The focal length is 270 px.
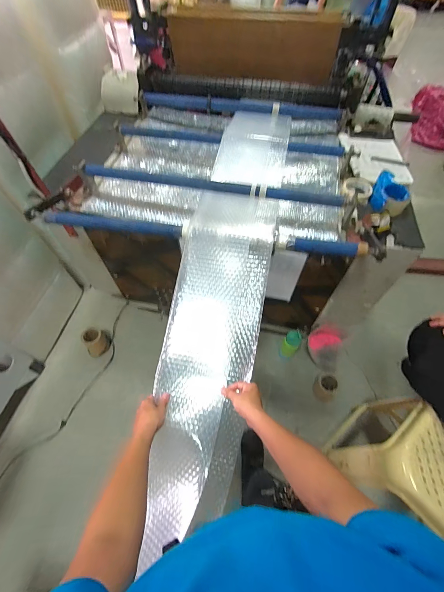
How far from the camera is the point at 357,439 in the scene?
1147 millimetres

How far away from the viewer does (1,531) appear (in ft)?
3.546

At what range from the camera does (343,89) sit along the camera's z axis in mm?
1122

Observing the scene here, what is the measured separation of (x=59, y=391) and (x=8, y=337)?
0.360m

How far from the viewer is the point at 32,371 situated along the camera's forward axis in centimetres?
135.6

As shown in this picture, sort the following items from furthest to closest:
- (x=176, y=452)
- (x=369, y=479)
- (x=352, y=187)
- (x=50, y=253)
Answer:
(x=50, y=253) > (x=352, y=187) > (x=369, y=479) > (x=176, y=452)

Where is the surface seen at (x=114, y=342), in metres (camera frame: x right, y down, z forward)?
(-0.594, 0.255, 1.494)

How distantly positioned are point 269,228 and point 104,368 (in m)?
1.150

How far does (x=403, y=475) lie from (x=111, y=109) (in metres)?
1.775

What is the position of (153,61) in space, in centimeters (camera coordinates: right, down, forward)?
(-29.9, -102.7, 118.0)

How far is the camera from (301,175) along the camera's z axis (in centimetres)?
99.7

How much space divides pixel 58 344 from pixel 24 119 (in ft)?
3.466

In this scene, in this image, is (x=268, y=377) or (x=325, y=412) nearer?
(x=325, y=412)

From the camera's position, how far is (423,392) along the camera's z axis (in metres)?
0.780

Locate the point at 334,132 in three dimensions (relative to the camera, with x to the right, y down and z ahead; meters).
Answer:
(0.462, -0.673, 1.111)

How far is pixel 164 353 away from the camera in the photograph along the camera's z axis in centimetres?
65.8

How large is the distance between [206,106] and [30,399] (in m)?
1.620

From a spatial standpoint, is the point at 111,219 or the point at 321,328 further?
the point at 321,328

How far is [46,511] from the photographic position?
1.094 meters

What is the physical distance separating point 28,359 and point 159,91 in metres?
1.396

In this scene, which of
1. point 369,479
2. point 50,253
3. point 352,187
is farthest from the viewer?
point 50,253

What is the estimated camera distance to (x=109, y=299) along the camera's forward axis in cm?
160.8
